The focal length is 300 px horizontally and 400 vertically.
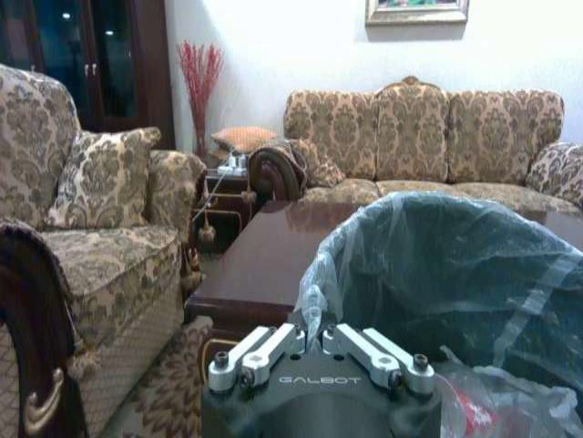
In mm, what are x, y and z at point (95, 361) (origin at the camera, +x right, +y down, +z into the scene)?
(-606, 321, 888)

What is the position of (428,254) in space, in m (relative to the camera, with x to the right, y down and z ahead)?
(0.114, 0.022, 0.254)

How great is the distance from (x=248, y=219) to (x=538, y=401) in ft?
6.29

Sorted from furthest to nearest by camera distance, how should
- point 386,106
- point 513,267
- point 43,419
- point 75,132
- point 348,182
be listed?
point 386,106
point 348,182
point 75,132
point 43,419
point 513,267

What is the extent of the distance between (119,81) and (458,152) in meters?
2.79

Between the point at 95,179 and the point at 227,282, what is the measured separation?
968 mm

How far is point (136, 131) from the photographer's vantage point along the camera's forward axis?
1.41 meters

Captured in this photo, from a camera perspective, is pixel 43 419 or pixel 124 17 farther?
pixel 124 17

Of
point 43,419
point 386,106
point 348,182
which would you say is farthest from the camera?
point 386,106

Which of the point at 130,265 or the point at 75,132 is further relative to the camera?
the point at 75,132

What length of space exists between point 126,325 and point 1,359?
0.36m

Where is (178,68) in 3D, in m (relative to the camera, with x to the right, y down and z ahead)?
(-1.114, -1.083, 2.826)

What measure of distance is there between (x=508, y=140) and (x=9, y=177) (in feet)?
9.56

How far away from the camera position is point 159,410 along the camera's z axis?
3.752ft

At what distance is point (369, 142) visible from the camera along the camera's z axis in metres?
2.36

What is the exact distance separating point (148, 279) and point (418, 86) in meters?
2.17

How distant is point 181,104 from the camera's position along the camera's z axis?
9.496 feet

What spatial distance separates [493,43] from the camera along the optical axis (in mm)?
2386

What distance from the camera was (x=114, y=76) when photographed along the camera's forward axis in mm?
2501

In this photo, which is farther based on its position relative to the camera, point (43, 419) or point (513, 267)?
point (43, 419)

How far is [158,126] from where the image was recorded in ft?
8.84

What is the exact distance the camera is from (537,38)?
7.657 feet

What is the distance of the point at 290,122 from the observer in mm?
2430
